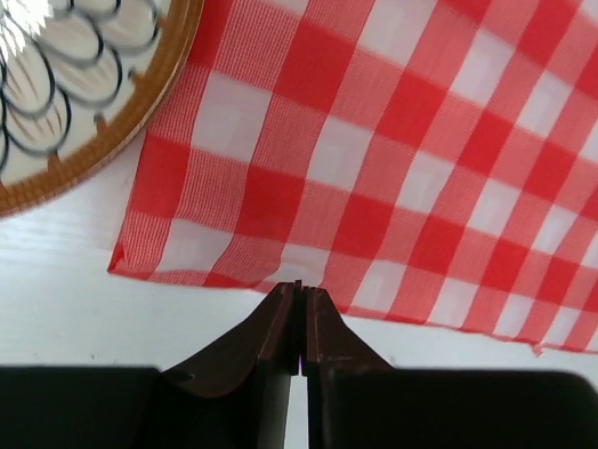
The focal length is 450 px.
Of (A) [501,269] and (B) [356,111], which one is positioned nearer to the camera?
(B) [356,111]

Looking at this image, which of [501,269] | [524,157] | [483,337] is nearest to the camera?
[524,157]

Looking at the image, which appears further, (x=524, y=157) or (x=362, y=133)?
(x=524, y=157)

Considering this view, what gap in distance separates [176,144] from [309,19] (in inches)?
3.01

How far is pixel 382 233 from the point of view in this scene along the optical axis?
248 millimetres

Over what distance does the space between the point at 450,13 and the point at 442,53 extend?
1.7 cm

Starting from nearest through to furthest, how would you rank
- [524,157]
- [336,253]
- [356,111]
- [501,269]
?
[356,111] → [336,253] → [524,157] → [501,269]

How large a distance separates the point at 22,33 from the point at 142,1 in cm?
4.6

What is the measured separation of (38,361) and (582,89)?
0.332 m

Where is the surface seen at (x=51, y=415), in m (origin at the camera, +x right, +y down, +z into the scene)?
(-0.018, 0.014, 0.032)

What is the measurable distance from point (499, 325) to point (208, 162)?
226 mm

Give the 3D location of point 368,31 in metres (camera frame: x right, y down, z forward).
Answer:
(0.031, -0.086, 0.202)

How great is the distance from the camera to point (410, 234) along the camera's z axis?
0.256 meters

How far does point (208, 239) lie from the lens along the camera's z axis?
207 mm

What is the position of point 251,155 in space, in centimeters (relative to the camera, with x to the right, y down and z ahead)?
(-2.1, -3.1, 20.5)

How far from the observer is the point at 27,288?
211 mm

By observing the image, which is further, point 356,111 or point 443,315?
point 443,315

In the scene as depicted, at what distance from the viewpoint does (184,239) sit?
202mm

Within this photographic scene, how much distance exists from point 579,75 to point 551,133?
3.3cm

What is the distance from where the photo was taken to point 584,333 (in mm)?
338

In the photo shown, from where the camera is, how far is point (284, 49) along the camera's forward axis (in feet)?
0.634

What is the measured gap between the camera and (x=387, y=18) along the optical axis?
202mm

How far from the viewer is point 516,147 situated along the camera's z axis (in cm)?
25.8
